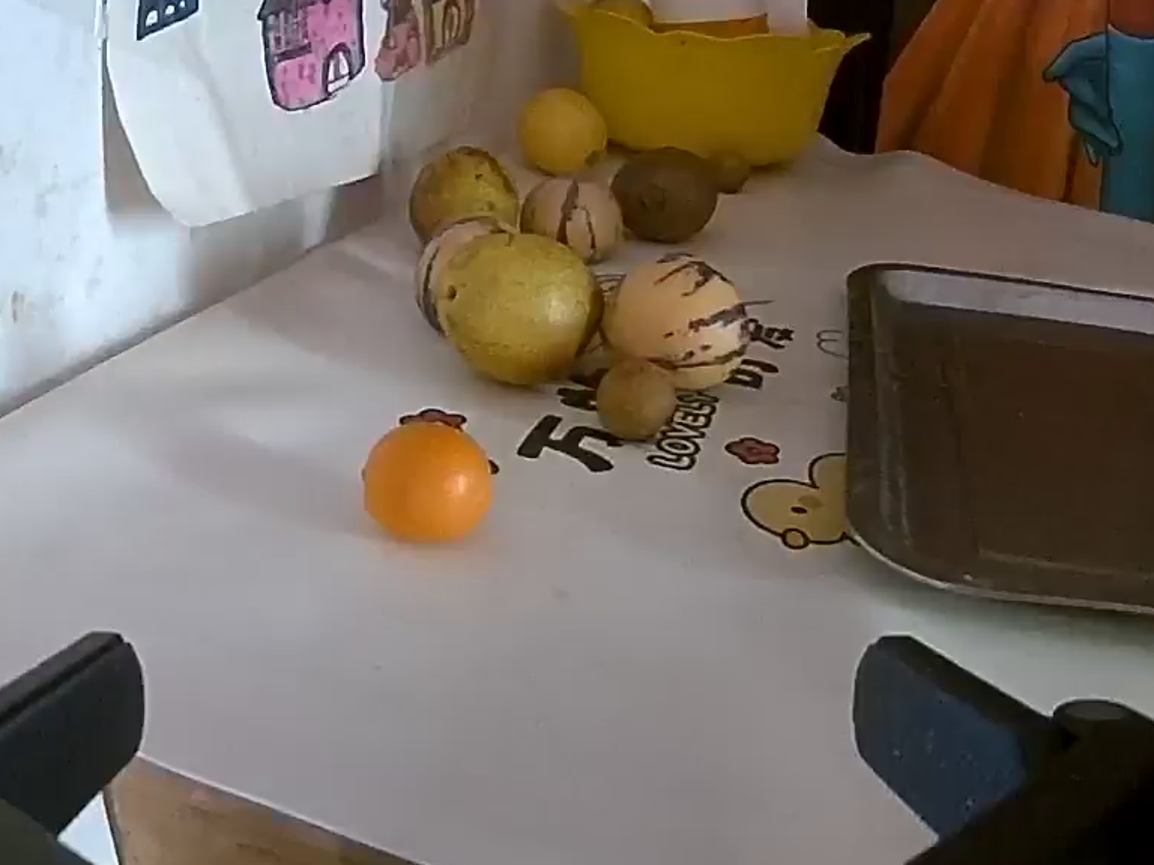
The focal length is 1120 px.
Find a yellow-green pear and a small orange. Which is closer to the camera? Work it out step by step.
Yellow-green pear: at (523, 311), depth ~ 38.3 cm
Small orange: at (425, 484), depth ~ 29.4 cm
Compare the depths: 29.4 < 38.3
Closer to the camera: small orange
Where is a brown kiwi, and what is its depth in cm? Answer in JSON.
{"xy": [666, 194], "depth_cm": 56.5}
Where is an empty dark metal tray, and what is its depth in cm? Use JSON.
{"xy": [1091, 446], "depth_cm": 38.6}
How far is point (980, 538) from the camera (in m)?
0.325
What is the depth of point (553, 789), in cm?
22.4
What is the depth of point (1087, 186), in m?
0.974
